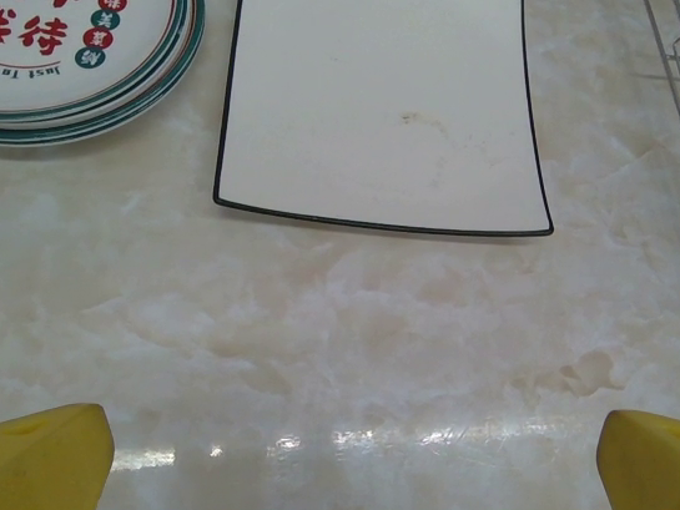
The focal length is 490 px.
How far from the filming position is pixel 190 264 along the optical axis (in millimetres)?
291

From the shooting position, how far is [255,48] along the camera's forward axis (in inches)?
13.71

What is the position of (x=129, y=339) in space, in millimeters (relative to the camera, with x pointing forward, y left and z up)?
(271, 116, -47)

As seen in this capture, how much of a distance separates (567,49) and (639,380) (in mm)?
271

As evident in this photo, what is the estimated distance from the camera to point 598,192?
0.36 metres

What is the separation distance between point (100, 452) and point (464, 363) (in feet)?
0.80

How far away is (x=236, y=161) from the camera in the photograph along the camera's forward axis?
12.43 inches

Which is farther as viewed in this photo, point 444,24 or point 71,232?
point 444,24

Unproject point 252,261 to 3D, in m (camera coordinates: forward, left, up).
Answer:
(0.298, 0.052, -0.004)

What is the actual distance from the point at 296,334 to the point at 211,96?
169mm

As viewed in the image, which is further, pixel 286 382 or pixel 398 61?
pixel 398 61

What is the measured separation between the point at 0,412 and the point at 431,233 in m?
0.26

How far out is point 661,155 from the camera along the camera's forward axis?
38.6 cm

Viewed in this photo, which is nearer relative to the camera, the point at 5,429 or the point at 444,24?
the point at 5,429

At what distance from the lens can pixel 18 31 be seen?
11.28 inches

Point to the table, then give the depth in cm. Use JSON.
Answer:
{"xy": [335, 351], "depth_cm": 28.9}

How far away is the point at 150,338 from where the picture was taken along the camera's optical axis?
0.27 metres

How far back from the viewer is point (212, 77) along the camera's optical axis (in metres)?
0.33

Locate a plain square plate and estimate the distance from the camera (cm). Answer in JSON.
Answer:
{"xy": [384, 100], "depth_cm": 35.4}
